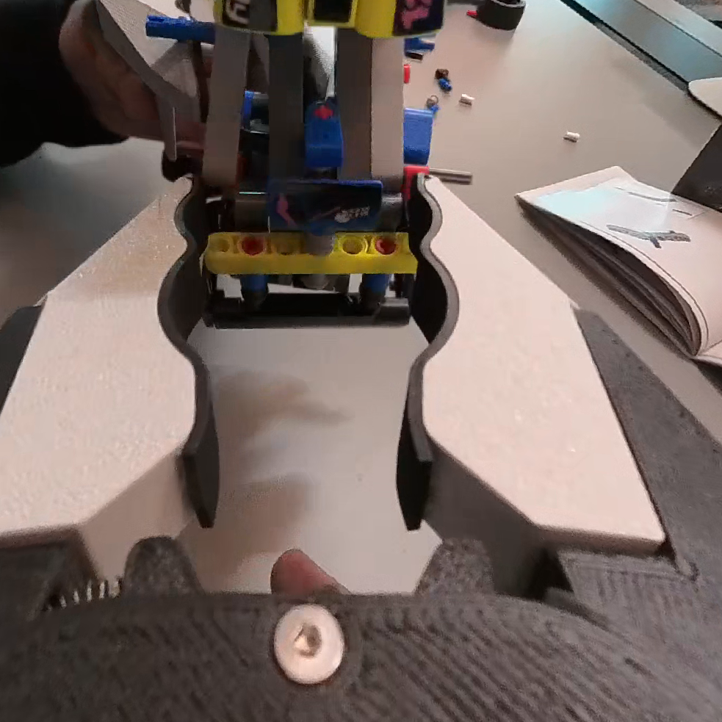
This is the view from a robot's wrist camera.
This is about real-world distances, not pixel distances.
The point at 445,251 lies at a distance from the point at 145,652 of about 7 cm.
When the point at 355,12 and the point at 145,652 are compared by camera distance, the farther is the point at 355,12.
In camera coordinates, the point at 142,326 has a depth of 9 cm.
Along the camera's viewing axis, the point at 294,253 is 12 cm out.
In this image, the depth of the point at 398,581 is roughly 24 cm.
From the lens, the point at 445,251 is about 10 cm away.
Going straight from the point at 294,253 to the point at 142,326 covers 4 cm.
